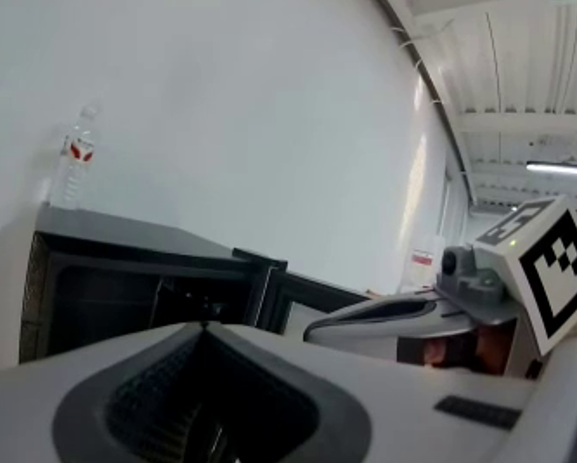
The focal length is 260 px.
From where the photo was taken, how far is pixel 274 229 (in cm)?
101.3

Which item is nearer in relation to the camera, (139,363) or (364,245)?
(139,363)

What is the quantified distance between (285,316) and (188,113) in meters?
0.578

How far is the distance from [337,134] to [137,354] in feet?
4.252

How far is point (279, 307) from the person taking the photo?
0.440 m

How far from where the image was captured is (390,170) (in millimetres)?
1818

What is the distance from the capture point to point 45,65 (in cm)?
33.4

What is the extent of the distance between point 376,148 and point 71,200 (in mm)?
1605

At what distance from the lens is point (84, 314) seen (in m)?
0.480

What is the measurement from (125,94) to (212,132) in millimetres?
280

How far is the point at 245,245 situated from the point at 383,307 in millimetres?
715

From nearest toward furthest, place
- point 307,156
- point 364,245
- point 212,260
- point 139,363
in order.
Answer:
point 139,363 → point 212,260 → point 307,156 → point 364,245

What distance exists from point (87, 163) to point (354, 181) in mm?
1274

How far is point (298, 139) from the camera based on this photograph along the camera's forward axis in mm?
1026

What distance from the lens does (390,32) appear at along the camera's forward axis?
1683mm

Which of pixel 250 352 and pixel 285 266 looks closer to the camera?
pixel 250 352

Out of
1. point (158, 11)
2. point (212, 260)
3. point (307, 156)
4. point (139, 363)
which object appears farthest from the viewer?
point (307, 156)

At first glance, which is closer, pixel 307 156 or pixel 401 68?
pixel 307 156

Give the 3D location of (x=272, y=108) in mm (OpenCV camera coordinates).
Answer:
(-38, -439, 892)

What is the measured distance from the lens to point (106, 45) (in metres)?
0.429

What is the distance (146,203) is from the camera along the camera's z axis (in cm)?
60.7

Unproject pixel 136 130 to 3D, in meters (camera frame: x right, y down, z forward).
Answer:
(-0.369, -0.253, 0.543)

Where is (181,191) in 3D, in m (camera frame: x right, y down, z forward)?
(-0.295, -0.110, 0.680)
